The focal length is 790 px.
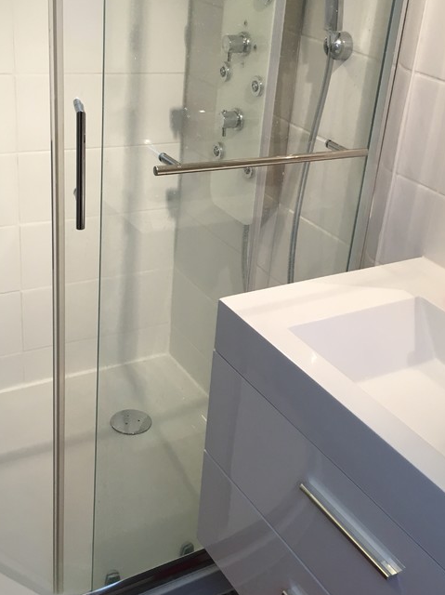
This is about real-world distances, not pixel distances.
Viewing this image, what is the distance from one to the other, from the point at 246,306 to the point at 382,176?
1.70ft

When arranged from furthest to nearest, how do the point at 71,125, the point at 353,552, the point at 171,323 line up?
the point at 171,323, the point at 71,125, the point at 353,552

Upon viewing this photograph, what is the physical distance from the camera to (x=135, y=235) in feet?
4.87

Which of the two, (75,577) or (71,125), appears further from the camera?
(75,577)

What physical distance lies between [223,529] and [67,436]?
14.2 inches

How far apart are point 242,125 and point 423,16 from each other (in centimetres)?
40

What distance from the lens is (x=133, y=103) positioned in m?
1.38

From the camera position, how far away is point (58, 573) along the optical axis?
171cm

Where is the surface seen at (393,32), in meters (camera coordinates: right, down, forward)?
(0.34, -0.52, 1.53)

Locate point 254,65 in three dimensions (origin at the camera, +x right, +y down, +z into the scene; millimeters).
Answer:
(61, -448, 1518)

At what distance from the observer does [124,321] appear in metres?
1.56

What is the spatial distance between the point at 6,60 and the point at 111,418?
3.09 ft

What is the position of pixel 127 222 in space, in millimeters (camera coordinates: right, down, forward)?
(-173, -137, 1454)

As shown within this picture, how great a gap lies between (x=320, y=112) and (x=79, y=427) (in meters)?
0.80

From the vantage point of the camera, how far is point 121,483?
1.69 meters

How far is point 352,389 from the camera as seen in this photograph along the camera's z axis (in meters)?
1.13

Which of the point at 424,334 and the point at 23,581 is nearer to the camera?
the point at 424,334

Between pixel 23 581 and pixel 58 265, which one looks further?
pixel 23 581

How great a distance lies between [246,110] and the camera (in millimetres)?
1522

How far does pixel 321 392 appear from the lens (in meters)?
1.14

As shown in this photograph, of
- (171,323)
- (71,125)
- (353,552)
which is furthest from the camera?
(171,323)

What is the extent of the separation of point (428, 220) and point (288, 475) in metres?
0.60

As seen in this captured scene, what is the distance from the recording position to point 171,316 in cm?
166
